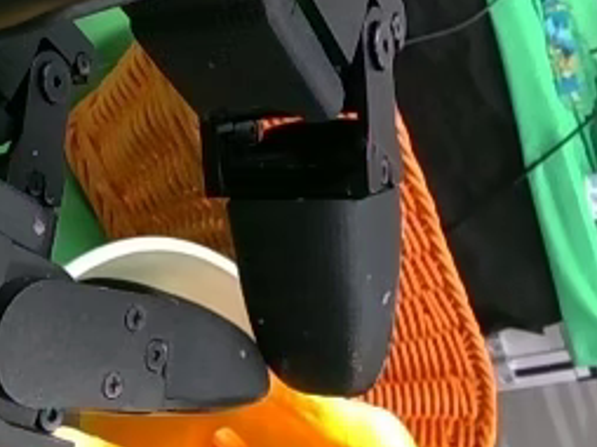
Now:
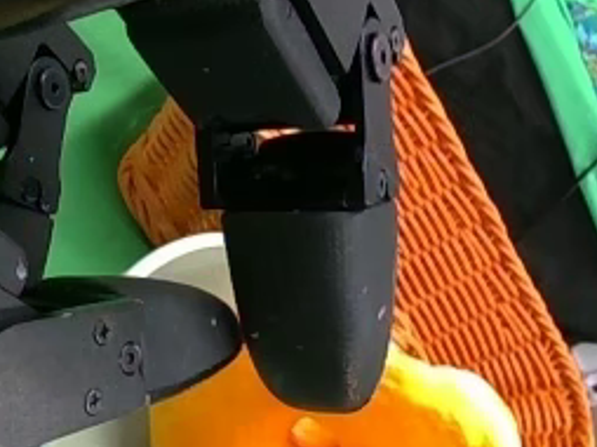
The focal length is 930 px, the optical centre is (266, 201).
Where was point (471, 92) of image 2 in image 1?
[433, 72]
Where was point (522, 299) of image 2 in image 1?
[446, 289]
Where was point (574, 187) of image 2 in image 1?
[522, 177]
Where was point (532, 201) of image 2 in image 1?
[479, 185]
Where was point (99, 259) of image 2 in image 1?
hidden
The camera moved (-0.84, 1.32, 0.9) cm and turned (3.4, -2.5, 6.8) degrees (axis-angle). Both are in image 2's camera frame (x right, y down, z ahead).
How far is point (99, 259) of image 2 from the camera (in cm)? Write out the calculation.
Same point in image 1: hidden, so can't triangulate
Estimated depth ≈ 35.9 cm
